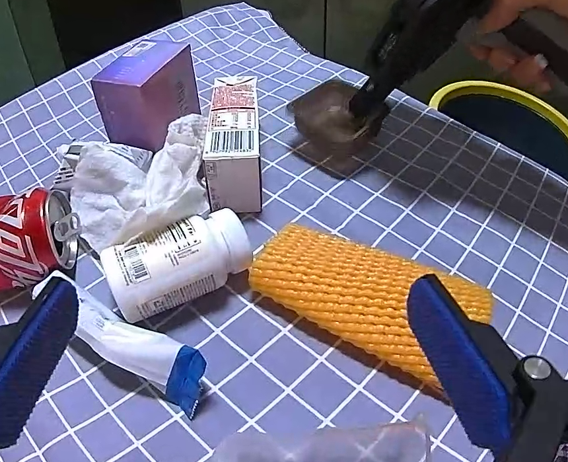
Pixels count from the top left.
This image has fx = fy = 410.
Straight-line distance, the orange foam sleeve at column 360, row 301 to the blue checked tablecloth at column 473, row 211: 141 millimetres.
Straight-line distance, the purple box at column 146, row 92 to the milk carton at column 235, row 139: 85 millimetres.
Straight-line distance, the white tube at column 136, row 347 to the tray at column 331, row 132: 219 millimetres.
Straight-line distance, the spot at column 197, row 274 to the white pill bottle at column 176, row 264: 13 millimetres.
